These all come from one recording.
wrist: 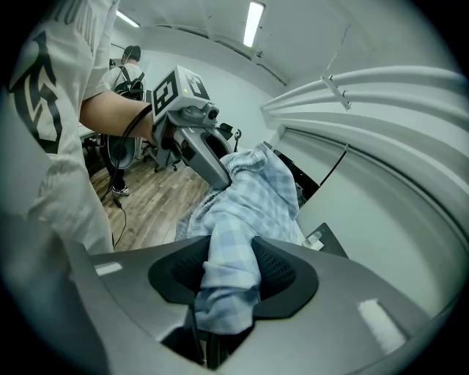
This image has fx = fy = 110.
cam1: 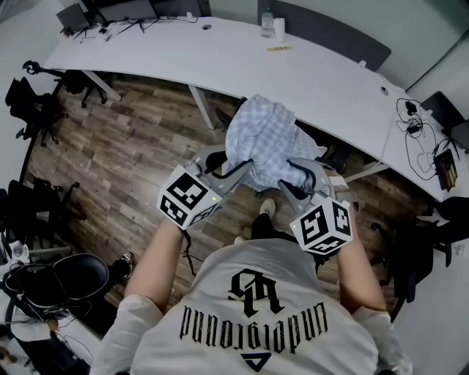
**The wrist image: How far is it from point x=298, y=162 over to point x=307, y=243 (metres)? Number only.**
1.43

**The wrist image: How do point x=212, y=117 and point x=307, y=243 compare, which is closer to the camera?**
point x=212, y=117

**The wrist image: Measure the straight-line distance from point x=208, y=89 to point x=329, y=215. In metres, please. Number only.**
3.94

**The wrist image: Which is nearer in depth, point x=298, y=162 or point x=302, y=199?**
point x=302, y=199

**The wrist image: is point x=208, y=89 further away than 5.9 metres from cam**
no

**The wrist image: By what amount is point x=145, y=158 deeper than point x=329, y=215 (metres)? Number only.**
0.84

